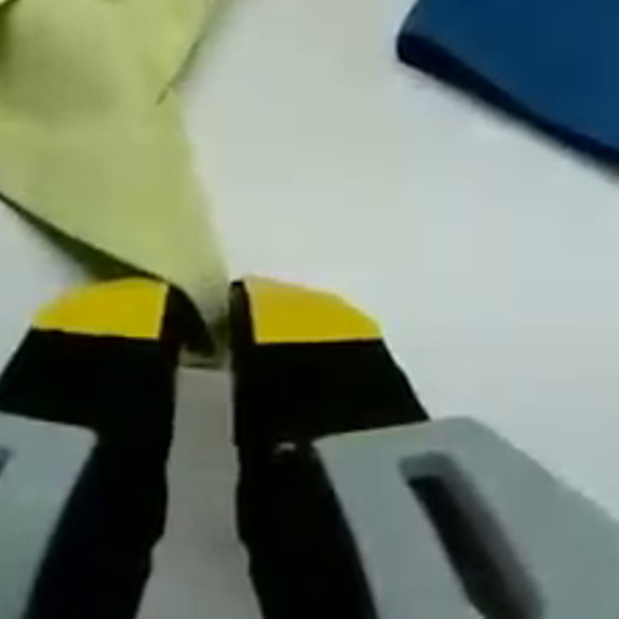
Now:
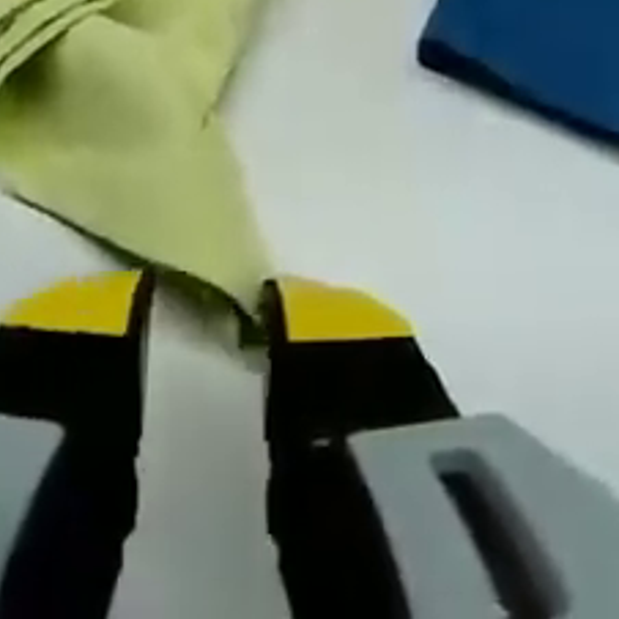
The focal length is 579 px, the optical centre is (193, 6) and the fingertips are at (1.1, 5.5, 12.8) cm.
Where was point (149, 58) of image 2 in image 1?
[107, 29]
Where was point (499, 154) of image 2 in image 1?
[478, 156]
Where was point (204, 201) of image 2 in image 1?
[153, 182]
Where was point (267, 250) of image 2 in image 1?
[217, 236]
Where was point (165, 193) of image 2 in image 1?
[112, 171]
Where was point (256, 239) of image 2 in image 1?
[206, 225]
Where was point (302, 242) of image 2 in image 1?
[257, 226]
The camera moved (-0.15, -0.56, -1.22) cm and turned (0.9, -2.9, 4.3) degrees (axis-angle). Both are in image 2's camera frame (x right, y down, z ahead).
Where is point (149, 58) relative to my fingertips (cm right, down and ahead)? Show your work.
In image 1: (107, 29)
Lens distortion: small
Without the rotation = (107, 29) rotated by (-0.9, 2.9, -4.3) degrees = (139, 43)
Shift in y = 43 − 58 = -15 px
Pixels from centre = 43 − 6 = 37 px
Depth = (focal length × move down − pixels from centre × move ahead) ÷ shift = (579 × (-0.56) − 37 × (-1.22)) ÷ (-15) = (-324.24 − (-45.14)) ÷ (-15) = -279.1 ÷ (-15) = 18.6 cm
Right of the camera = (x − centre x) × depth ÷ focal length = (149 − 193) × 18.6 ÷ 579 = -1.4 cm
Down from the camera = (y − centre y) × depth ÷ focal length = (58 − 6) × 18.6 ÷ 579 = 1.7 cm
Offset = (right, down, depth) − fingertips = (-1.4, 1.7, 18.6) − (1.1, 5.5, 12.8) = (-2.5, -3.8, 5.8) cm
If I closed now, would that point be between the fingertips? no
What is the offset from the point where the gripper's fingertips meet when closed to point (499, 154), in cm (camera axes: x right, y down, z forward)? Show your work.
In image 1: (478, 156)
Lens distortion: too large to triangulate
Estimated depth ≈ 13.8 cm
Right of the camera ≈ 8.3 cm
Down from the camera ≈ 4.0 cm
Offset = (right, down, depth) − fingertips = (8.3, 4.0, 13.8) − (1.1, 5.5, 12.8) = (7.2, -1.5, 1.0) cm
If I closed now, would that point be between the fingertips? no
